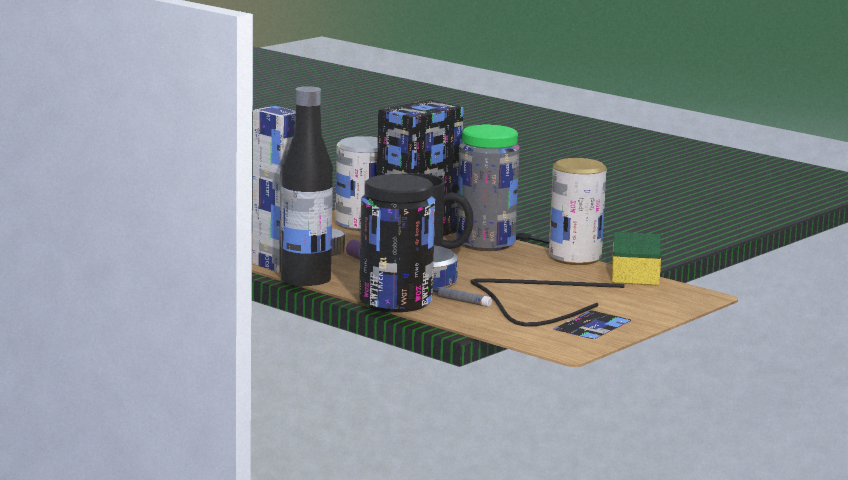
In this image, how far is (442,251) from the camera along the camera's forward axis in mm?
2512

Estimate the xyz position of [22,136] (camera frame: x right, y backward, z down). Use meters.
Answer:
(-0.416, -2.173, -0.107)

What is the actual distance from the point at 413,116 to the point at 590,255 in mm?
280

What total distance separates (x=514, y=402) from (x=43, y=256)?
267.9 cm

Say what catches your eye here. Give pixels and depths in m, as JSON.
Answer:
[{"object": "jar", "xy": [397, 243], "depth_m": 2.367}, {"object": "can", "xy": [577, 211], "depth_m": 2.569}]

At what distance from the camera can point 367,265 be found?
7.845 ft

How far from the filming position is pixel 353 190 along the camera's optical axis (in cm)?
269.3

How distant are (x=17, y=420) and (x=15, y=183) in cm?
26.8

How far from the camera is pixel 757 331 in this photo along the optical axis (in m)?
5.31

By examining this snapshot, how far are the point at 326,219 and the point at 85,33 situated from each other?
489 mm

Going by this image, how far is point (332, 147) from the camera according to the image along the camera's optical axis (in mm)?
3147

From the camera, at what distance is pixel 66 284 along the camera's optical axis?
217.3 cm

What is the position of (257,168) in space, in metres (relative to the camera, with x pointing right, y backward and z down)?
(-0.200, -2.518, -0.086)

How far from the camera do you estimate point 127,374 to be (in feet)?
7.01

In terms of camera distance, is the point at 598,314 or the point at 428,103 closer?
the point at 598,314

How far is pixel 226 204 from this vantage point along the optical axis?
1.99m

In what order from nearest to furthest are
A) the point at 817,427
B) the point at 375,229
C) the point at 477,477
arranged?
the point at 375,229, the point at 477,477, the point at 817,427

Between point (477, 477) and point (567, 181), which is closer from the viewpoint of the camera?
point (567, 181)
